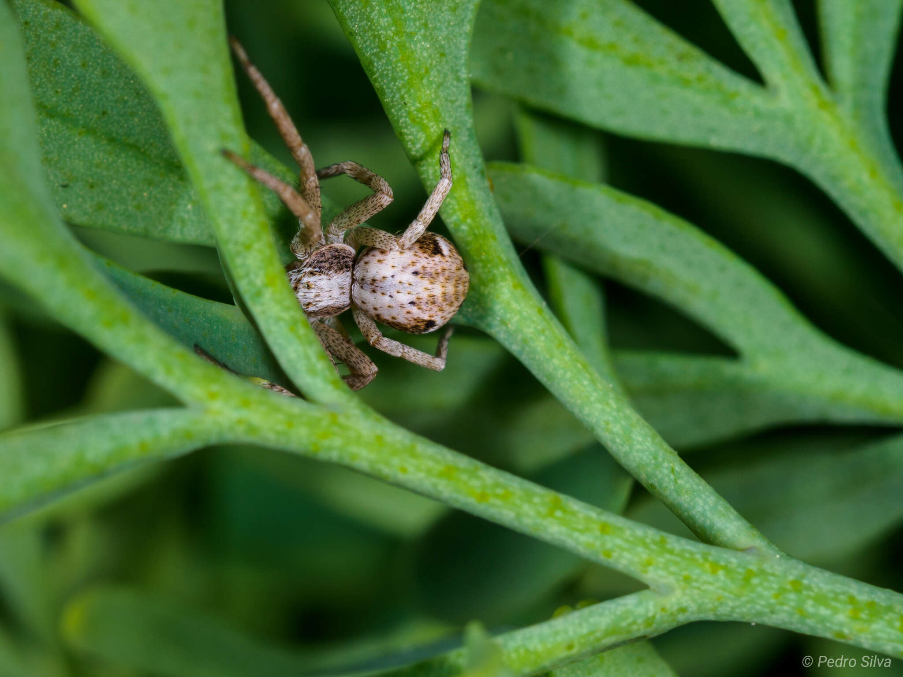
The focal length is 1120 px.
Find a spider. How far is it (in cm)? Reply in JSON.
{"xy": [374, 273], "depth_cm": 3.8}
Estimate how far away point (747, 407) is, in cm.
3.2
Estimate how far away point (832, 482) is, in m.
0.032
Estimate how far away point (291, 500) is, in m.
0.037
